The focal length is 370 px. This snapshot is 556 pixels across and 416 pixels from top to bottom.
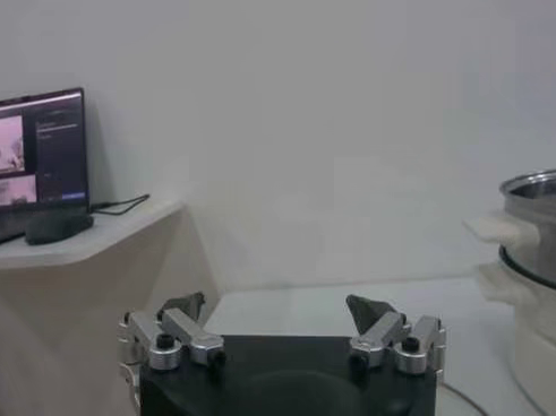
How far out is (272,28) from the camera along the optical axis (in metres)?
0.702

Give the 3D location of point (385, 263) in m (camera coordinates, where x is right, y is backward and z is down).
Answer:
(0.210, -0.737, 0.110)

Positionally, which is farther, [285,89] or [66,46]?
[66,46]

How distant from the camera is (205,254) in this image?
796 millimetres

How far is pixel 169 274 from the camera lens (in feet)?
2.681

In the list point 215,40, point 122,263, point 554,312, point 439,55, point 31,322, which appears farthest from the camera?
point 31,322

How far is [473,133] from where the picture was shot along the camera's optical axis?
0.678 metres

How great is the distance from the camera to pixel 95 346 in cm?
88.0

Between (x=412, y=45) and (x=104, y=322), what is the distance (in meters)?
0.882

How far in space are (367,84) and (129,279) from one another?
0.654 m

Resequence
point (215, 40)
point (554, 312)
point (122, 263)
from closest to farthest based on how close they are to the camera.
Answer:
point (554, 312)
point (215, 40)
point (122, 263)

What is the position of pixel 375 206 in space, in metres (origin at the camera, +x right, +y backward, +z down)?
(0.186, -0.724, -0.003)

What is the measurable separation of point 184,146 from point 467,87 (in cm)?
54.4

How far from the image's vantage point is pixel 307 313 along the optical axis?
653 mm

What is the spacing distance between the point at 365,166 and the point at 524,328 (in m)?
0.396

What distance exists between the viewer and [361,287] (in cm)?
72.2

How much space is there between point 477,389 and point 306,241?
39.5 centimetres

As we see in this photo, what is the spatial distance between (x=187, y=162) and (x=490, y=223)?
572 mm

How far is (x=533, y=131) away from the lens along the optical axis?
0.663 m

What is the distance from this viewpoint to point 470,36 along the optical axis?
654 millimetres

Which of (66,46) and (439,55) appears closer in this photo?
(439,55)

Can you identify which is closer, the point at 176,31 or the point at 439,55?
the point at 439,55

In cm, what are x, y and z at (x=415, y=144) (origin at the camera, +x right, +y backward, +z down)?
(25.2, -69.6, -11.8)
